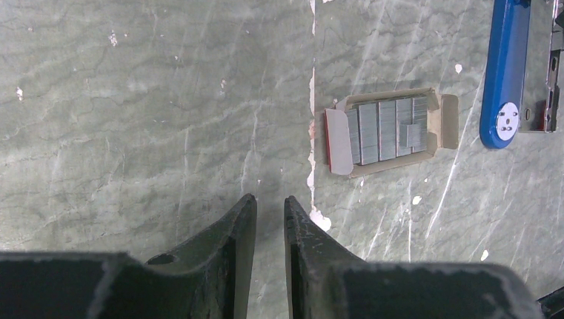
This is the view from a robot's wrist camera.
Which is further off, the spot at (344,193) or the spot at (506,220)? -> spot at (506,220)
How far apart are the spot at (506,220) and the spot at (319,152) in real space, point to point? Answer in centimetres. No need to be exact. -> 21
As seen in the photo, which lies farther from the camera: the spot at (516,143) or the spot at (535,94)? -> spot at (516,143)
